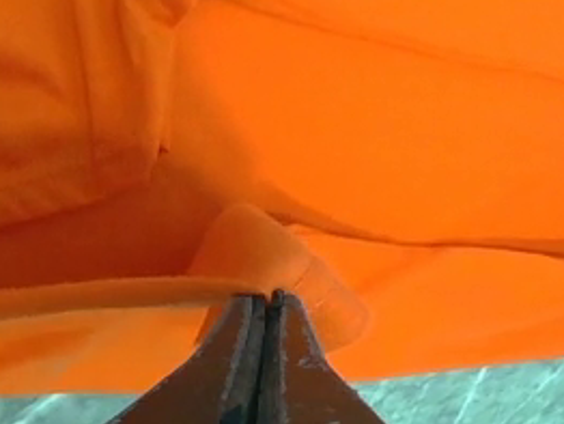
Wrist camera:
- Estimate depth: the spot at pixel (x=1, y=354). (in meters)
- 0.295 m.
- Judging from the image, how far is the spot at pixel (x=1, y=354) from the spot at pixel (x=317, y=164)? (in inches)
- 6.1 in.
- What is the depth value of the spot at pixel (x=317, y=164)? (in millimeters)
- 374 mm.
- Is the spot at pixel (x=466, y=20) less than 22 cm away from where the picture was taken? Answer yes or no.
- No.
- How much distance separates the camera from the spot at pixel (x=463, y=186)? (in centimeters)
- 43.1 cm.
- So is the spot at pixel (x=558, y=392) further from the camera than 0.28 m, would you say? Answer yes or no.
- Yes.
